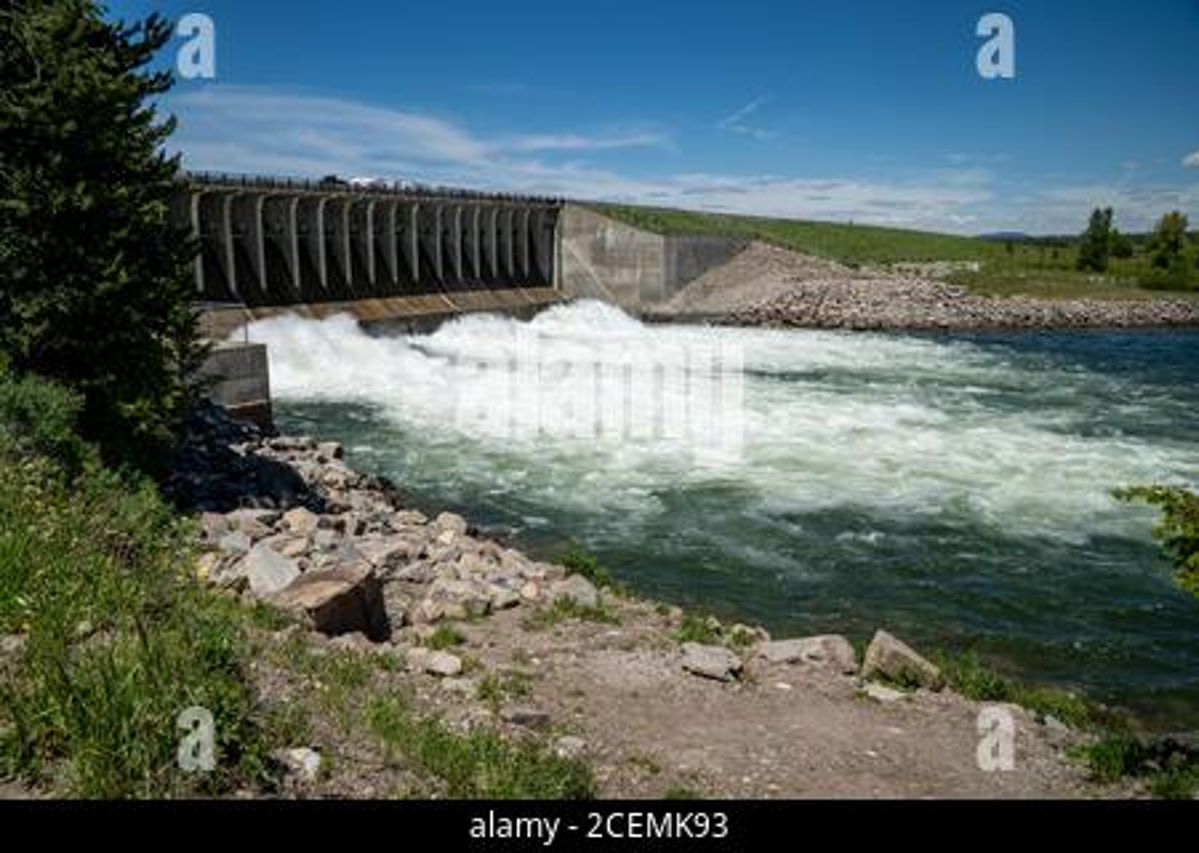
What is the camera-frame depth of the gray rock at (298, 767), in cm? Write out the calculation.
Opposite edges: (275, 758), (323, 758)
Physical size across the view ~ 31.6 cm
Apparent size = 323 - 275 = 48 px
Focal length ~ 980 px
Depth = focal length * physical size / apparent size = 980 * 31.6 / 48 = 645.2 cm
